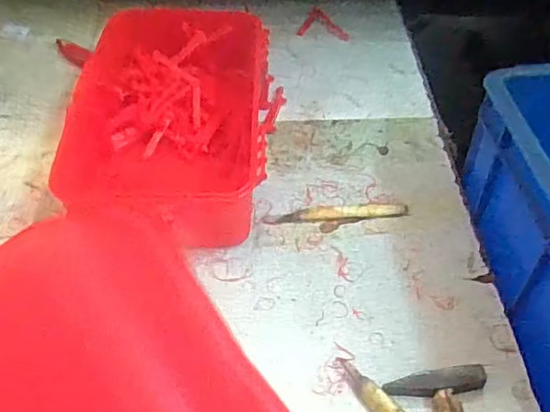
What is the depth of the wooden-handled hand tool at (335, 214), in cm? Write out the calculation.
Opposite edges: (262, 218), (408, 210)
Actual size across the line of sight ≈ 16.2 cm
Size in pixels = √((408 - 262)² + (218 - 210)²) = 146 px
Focal length ≈ 570 px
Distance = focal length · actual size / size in pixels = 570 · 16.2 / 146 = 63.2 cm
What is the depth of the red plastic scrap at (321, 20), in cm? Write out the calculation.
Opposite edges: (296, 31), (349, 37)
Actual size across the line of sight ≈ 8.3 cm
Size in pixels = √((349 - 296)² + (37 - 31)²) = 53 px
Distance = focal length · actual size / size in pixels = 570 · 8.3 / 53 = 89.3 cm
